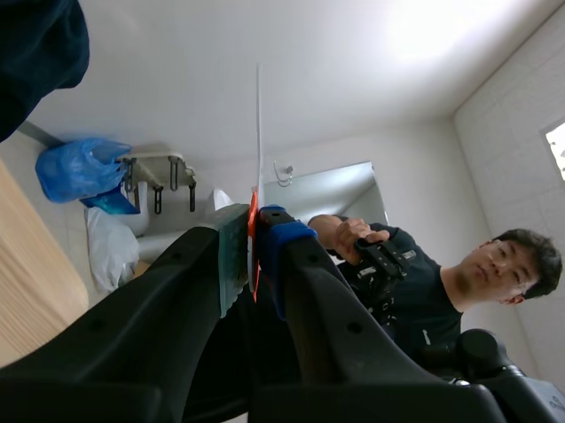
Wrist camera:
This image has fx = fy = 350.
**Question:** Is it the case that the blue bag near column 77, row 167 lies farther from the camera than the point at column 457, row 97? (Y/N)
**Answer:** N

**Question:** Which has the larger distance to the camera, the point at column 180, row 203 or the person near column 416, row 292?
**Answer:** the point at column 180, row 203

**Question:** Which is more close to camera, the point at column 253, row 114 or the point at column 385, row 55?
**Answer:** the point at column 385, row 55

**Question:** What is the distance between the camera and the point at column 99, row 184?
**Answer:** 1.72 m

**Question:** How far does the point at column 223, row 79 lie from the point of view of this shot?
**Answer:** 1.54 m

